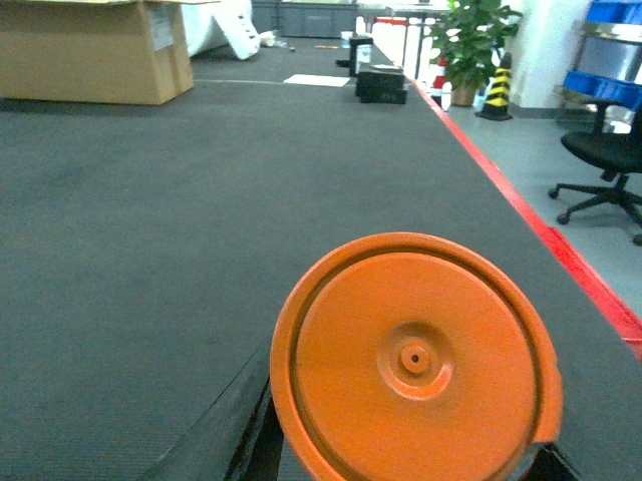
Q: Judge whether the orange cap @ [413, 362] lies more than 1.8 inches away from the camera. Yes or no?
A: Yes
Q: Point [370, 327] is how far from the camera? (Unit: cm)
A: 6.8 centimeters
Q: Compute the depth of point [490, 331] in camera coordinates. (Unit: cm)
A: 6.8 centimeters
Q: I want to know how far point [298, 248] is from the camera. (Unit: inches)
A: 20.4 inches
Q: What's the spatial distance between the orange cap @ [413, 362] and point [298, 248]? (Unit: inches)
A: 17.9 inches
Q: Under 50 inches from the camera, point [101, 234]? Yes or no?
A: Yes
